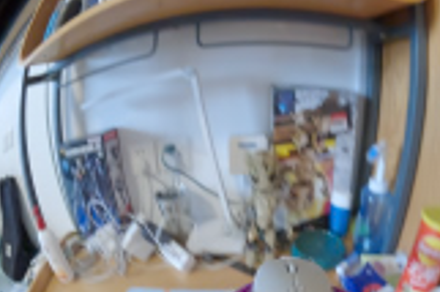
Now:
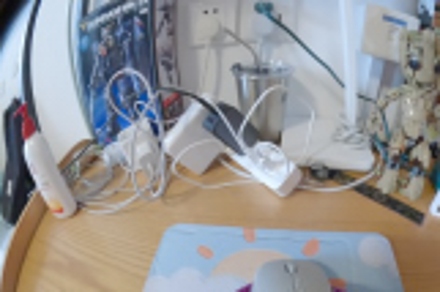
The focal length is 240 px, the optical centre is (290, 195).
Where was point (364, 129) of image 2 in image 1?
[240, 223]
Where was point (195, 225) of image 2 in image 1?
[141, 289]
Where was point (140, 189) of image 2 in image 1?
[112, 269]
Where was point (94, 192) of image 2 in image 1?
[84, 268]
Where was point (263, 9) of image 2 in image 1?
[169, 150]
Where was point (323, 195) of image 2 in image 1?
[211, 271]
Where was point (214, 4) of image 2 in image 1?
[141, 146]
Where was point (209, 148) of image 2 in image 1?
[146, 246]
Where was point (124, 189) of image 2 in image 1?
[102, 268]
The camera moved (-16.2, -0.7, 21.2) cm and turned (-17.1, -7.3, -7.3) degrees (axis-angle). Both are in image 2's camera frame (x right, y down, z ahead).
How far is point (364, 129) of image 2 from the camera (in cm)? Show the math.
In image 1: (240, 223)
Lens distortion: too large to triangulate
Depth by eye: about 35.0 cm
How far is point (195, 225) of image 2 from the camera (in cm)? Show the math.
In image 1: (141, 289)
Lens distortion: too large to triangulate
Depth by eye: about 26.1 cm
